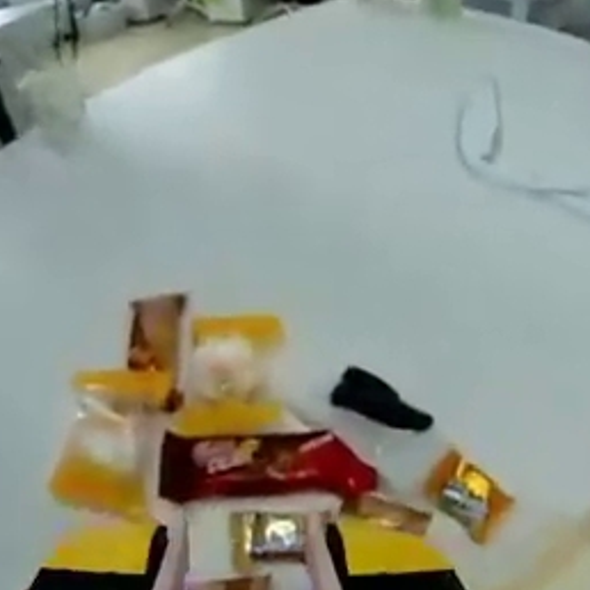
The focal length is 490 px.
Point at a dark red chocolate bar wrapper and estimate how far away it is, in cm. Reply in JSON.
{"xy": [202, 467], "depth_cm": 20.7}
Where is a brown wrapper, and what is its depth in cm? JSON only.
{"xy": [264, 536], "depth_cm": 19.1}
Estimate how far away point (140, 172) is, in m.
0.42
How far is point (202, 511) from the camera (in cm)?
20.3
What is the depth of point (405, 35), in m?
0.63
